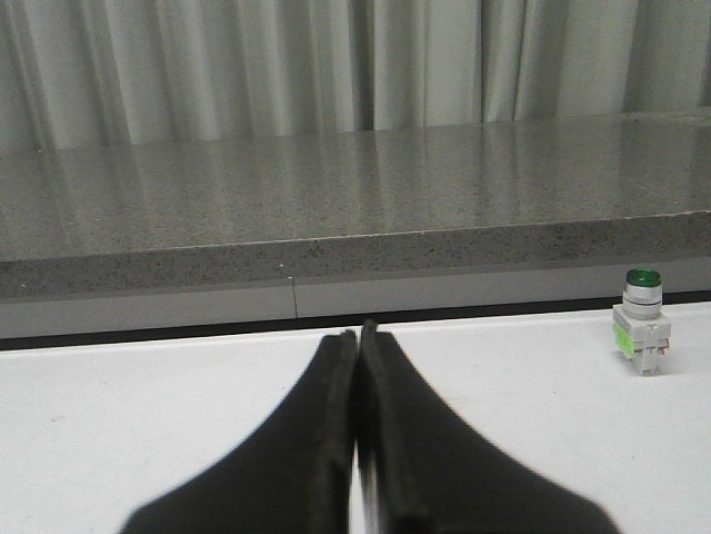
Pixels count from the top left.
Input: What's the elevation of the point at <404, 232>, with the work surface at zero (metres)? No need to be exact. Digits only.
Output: 0.10
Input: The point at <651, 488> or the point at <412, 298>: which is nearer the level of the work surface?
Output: point at <651, 488>
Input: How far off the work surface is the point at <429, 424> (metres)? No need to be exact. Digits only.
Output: 0.21
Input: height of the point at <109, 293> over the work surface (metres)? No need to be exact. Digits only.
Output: 0.05
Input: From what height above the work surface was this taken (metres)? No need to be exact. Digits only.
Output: 0.27
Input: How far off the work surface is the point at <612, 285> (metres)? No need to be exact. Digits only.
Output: 0.02
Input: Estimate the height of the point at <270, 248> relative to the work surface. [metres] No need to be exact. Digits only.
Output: 0.09
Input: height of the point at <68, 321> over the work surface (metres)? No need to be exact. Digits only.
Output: 0.03
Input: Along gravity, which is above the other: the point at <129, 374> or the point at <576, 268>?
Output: point at <576, 268>
